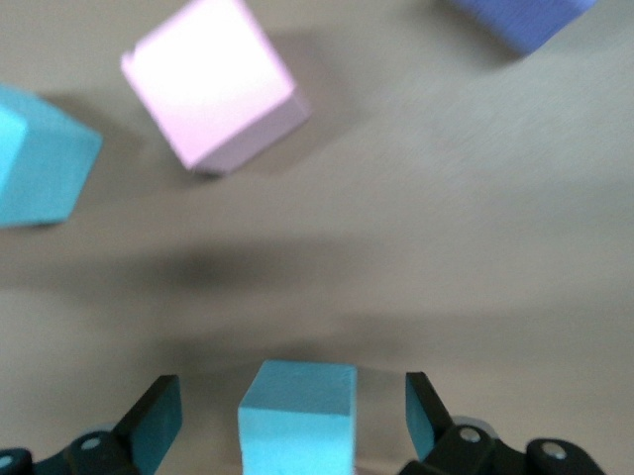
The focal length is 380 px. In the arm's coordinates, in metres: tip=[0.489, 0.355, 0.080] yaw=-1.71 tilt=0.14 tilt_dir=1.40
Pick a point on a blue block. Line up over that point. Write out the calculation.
Blue block: at (298, 406)
Going straight down, the gripper lands at: (319, 317)
Error right in the picture: about -0.005 m
Error up in the picture: about -0.030 m
Picture right, in the arm's axes = (cos(yaw), sin(yaw)) = (cos(-1.71), sin(-1.71)) = (-0.139, -0.990)
Picture up, in the arm's axes = (-sin(yaw), cos(yaw)) = (0.990, -0.139)
Move = error right * picture right + error up * picture up = -0.005 * (-0.139, -0.990) + (-0.030) * (0.990, -0.139) = (-0.029, 0.009) m
Target = tip + move = (0.489, 0.355) + (-0.029, 0.009) = (0.460, 0.364) m
Distance to move = sqrt((-0.029)^2 + 0.009^2) = 0.030 m
Lined up before moving (within 0.02 m)? 0.030 >= 0.02, so no
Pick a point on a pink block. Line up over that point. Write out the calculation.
Pink block: at (208, 74)
Going straight down, the gripper lands at: (319, 317)
Error right in the picture: about -0.042 m
Error up in the picture: about 0.133 m
Picture right, in the arm's axes = (cos(yaw), sin(yaw)) = (cos(-1.71), sin(-1.71)) = (-0.139, -0.990)
Picture up, in the arm's axes = (-sin(yaw), cos(yaw)) = (0.990, -0.139)
Move = error right * picture right + error up * picture up = -0.042 * (-0.139, -0.990) + 0.133 * (0.990, -0.139) = (0.138, 0.023) m
Target = tip + move = (0.489, 0.355) + (0.138, 0.023) = (0.627, 0.378) m
Distance to move = sqrt(0.138^2 + 0.023^2) = 0.140 m
Lined up before moving (within 0.02 m)? 0.140 >= 0.02, so no
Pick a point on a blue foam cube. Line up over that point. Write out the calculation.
Blue foam cube: at (525, 24)
Going straight down, the gripper lands at: (319, 317)
Error right in the picture: about 0.107 m
Error up in the picture: about 0.160 m
Picture right, in the arm's axes = (cos(yaw), sin(yaw)) = (cos(-1.71), sin(-1.71)) = (-0.139, -0.990)
Picture up, in the arm's axes = (-sin(yaw), cos(yaw)) = (0.990, -0.139)
Move = error right * picture right + error up * picture up = 0.107 * (-0.139, -0.990) + 0.160 * (0.990, -0.139) = (0.144, -0.128) m
Target = tip + move = (0.489, 0.355) + (0.144, -0.128) = (0.633, 0.227) m
Distance to move = sqrt(0.144^2 + (-0.128)^2) = 0.193 m
Lined up before moving (within 0.02 m)? 0.193 >= 0.02, so no
